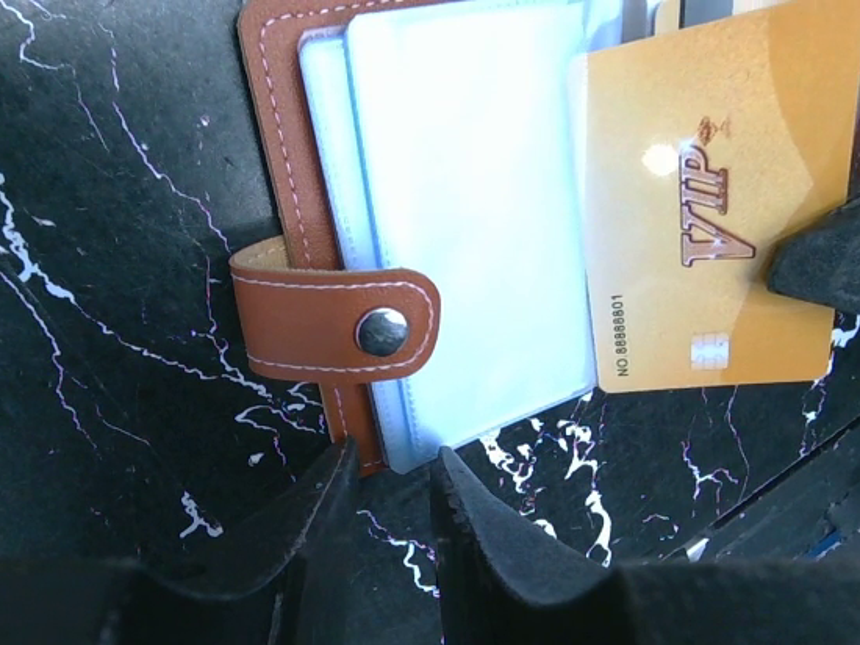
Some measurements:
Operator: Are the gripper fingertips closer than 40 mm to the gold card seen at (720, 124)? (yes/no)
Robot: no
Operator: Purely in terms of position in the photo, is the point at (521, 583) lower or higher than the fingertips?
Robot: lower
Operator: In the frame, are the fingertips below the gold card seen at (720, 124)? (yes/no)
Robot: yes
